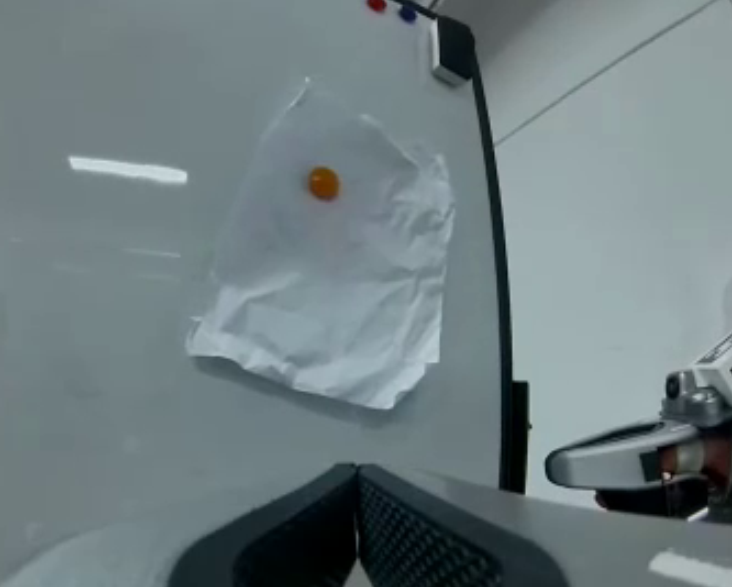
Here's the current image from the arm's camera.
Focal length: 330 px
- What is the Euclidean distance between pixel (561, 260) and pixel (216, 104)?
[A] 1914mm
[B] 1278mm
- B
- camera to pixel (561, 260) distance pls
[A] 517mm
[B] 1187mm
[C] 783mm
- B
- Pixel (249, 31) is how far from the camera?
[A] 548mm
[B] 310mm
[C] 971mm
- B
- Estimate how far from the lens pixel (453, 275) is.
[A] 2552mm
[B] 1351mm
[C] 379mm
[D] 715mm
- C
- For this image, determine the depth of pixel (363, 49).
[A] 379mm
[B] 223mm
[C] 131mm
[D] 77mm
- A
